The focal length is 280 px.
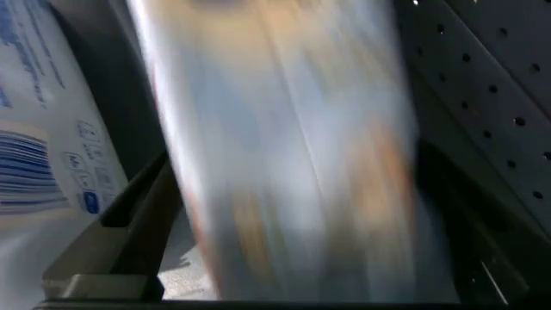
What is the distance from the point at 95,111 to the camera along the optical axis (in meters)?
0.16

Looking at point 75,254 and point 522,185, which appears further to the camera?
point 522,185

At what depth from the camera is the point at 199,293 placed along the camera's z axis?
16.2cm

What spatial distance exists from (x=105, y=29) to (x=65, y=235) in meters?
0.17

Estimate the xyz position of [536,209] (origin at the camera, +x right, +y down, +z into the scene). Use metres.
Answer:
(0.167, 0.035, 0.178)

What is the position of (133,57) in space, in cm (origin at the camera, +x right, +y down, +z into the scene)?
(-9.8, -6.9, 19.6)

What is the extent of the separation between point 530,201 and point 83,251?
23.8cm

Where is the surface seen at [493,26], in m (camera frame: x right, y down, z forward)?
(0.117, -0.069, 0.149)

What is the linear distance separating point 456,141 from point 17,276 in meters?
0.23

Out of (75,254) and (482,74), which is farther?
(482,74)

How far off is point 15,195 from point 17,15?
0.09 meters

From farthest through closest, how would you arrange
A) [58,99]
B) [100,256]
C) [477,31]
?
1. [477,31]
2. [58,99]
3. [100,256]

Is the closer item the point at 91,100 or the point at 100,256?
the point at 100,256

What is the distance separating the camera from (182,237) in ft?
0.56

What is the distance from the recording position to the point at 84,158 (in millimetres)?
123

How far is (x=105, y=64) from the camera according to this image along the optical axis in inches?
7.64

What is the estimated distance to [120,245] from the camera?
2.87 inches

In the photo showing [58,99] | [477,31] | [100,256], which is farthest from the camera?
[477,31]

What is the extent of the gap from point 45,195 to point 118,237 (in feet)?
0.14

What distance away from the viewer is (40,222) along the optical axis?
0.09 meters

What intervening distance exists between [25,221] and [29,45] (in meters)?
0.09

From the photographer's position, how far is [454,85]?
184 millimetres

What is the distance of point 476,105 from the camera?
7.03 inches
